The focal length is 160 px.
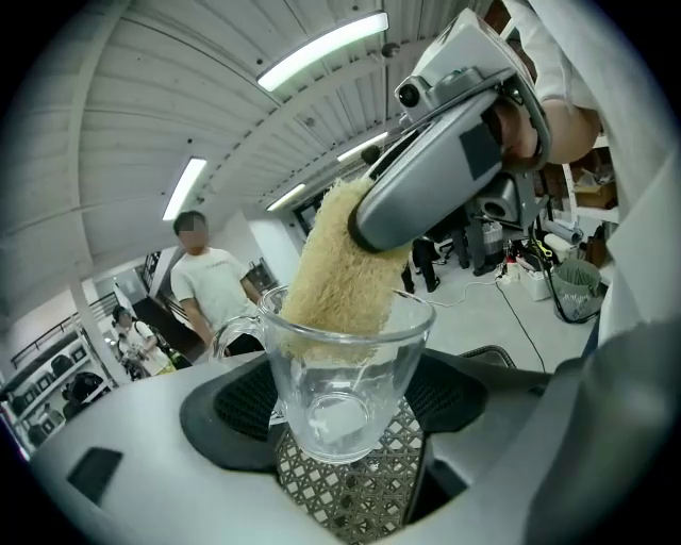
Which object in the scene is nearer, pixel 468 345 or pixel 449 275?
pixel 468 345

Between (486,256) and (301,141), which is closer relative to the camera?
(486,256)

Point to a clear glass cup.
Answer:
(338, 378)

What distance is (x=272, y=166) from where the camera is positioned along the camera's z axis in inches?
109.40

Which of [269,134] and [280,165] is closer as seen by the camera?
[269,134]

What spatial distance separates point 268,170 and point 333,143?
59.97 inches

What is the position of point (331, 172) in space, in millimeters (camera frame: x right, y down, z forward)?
(-294, -2826, 4157)

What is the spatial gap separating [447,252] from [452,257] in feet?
0.456

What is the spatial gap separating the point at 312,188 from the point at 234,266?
174.65 inches

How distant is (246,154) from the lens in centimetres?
179.2

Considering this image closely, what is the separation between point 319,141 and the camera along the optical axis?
8.808ft

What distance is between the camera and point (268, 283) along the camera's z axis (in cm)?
389.8

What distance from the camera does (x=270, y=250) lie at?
3.989 metres

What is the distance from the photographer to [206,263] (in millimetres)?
859

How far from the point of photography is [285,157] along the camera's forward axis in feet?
8.838

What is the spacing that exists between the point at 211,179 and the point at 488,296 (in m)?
4.017

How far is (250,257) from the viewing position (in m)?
3.826

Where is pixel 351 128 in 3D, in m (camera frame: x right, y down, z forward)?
(0.203, -2.956, 2.651)
